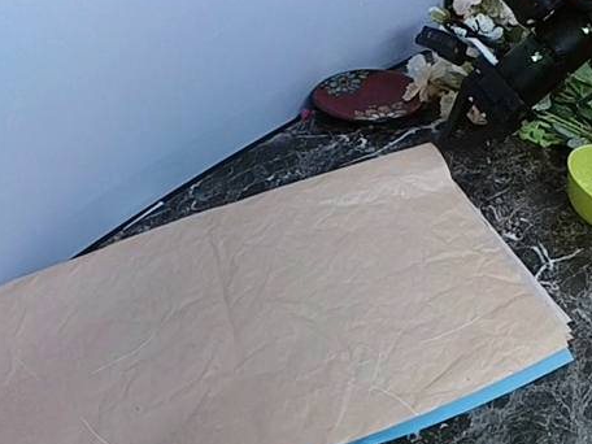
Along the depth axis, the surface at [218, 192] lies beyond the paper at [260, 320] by 15.1 centimeters.
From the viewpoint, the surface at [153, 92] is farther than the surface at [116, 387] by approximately 15.3 centimeters.
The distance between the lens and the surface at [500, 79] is 36.7 centimeters.
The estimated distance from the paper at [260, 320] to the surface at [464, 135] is 36.4 centimeters.
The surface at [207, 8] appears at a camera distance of 47.0 centimeters.
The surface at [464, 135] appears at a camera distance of 54.4 centimeters.
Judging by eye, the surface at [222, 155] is 58.4 centimeters from the camera.
